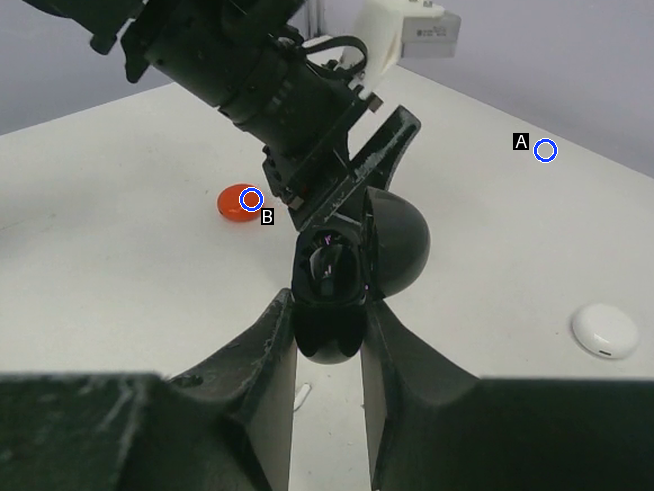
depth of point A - 56.4 cm
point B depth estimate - 46.7 cm
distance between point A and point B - 38.6 cm
